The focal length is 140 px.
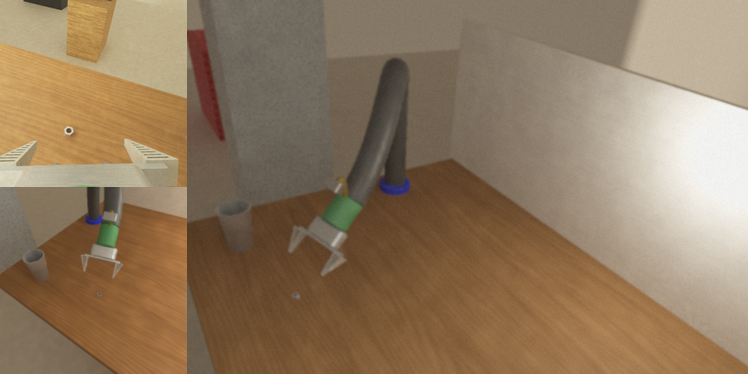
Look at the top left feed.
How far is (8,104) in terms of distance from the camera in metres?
0.235

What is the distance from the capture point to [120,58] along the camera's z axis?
183.8 centimetres

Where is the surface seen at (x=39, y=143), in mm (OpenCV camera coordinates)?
(-78, 72, 202)

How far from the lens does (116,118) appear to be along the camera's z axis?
0.255 m

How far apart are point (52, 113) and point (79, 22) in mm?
1379

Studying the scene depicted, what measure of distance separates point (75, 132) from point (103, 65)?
1.507m

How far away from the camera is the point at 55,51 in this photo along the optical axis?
5.690ft

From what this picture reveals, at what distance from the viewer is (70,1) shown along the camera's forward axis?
51.04 inches

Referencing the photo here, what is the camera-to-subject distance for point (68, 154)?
0.200 m

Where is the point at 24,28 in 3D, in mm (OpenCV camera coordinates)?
(-997, -938, 2001)

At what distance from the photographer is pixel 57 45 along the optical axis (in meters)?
1.833

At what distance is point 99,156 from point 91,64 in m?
1.515

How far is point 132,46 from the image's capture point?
2093 millimetres

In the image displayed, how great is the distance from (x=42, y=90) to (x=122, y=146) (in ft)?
0.562

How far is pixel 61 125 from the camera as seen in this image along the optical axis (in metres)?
0.227

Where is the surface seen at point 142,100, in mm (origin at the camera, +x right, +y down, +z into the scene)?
(95, 14, 295)
